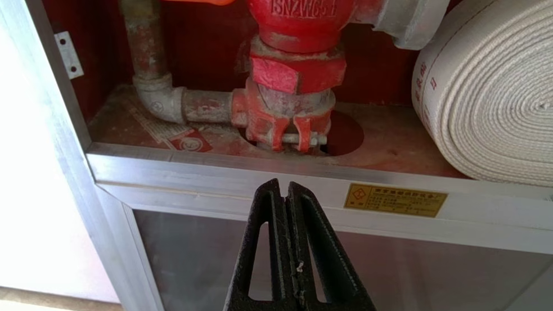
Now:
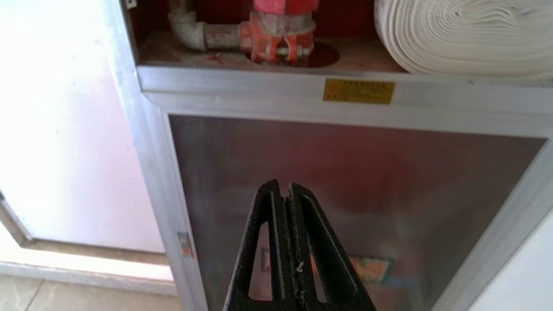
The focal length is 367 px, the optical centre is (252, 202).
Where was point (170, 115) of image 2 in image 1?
[136, 211]
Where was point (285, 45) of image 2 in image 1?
[294, 131]
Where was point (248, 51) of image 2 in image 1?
[242, 127]
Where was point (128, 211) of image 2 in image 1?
[99, 265]
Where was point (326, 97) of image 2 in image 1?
[348, 204]
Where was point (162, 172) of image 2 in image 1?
[128, 266]
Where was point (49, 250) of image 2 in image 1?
[9, 299]
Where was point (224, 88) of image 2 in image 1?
[208, 185]
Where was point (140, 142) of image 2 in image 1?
[98, 235]
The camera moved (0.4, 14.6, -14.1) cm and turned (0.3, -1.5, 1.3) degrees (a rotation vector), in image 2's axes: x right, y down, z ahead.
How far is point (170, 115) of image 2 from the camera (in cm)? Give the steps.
Match in image 1: (136, 211)
Lens distortion: small
With the camera's turn undone = (136, 211) rotated by (-0.3, 1.5, -1.3) degrees = (147, 215)
Parallax in y = 215 - 115 = 100 px
Pixels from centre = 215 - 202 = 13 px
Depth = (focal length * move down - pixels from centre * move ahead) / parallax = (367 * 14.6 - 13 * (-14.1)) / 100 = (5358.2 - (-183.3)) / 100 = 5541.5 / 100 = 55.4 cm
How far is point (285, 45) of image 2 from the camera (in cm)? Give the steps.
Match in image 1: (294, 131)
Lens distortion: small
With the camera's turn undone = (294, 131) rotated by (-0.3, 1.5, -1.3) degrees = (302, 132)
Parallax in y = 132 - 45 = 87 px
Pixels from centre = 132 - 202 = -70 px
Depth = (focal length * move down - pixels from centre * move ahead) / parallax = (367 * 14.6 - (-70) * (-14.1)) / 87 = (5358.2 - 987) / 87 = 4371.2 / 87 = 50.2 cm
